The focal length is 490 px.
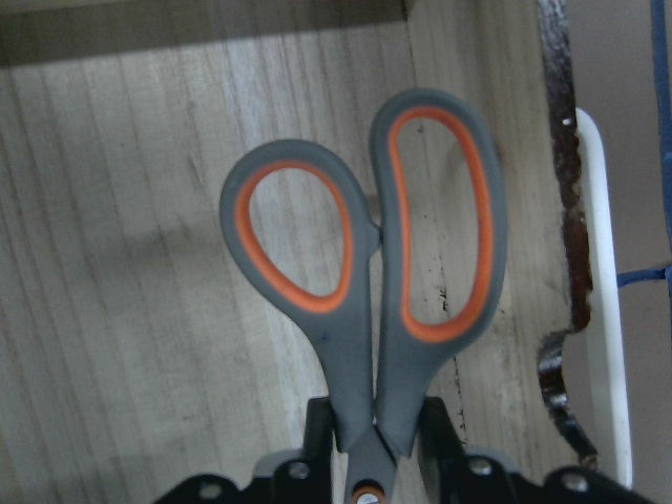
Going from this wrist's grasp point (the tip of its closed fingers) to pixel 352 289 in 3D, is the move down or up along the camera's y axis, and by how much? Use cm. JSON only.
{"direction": "up", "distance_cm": 4.9}

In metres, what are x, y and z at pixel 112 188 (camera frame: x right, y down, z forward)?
(-0.084, -0.022, 0.179)

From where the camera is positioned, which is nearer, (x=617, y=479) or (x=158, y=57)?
(x=158, y=57)

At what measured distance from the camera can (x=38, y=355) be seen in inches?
7.14

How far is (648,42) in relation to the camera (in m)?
0.31

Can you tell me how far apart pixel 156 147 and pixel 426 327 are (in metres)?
0.12

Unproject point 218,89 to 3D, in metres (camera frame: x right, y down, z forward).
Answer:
(-0.046, -0.059, 0.180)

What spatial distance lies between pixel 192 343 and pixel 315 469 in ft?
0.31

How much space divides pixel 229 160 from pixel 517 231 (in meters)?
0.11

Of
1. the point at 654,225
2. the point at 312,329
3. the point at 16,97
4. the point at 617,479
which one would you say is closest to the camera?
the point at 312,329

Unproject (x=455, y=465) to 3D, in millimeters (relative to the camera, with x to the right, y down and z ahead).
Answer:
(27, 52, 116)

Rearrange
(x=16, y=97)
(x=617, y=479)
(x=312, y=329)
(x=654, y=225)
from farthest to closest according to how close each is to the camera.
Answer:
(x=654, y=225) > (x=617, y=479) > (x=16, y=97) > (x=312, y=329)

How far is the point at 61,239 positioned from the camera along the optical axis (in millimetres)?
178

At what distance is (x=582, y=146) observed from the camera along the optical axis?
6.74 inches

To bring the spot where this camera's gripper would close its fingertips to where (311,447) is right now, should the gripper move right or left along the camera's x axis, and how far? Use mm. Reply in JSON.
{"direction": "left", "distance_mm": 19}

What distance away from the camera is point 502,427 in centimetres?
19.1

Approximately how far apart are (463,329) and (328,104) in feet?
0.33

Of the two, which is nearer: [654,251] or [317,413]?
[317,413]

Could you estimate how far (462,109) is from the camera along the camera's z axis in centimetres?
13.5

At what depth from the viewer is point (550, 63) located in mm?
134

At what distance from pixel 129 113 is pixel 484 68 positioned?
12.5cm

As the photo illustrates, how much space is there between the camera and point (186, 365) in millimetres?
192

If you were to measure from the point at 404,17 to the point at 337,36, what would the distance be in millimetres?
28

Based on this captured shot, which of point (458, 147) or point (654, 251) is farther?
point (654, 251)

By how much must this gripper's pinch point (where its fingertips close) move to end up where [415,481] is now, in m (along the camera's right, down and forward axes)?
(0.022, 0.044, 0.057)

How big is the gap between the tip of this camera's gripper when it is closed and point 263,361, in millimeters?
59

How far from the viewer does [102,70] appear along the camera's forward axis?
0.563 feet
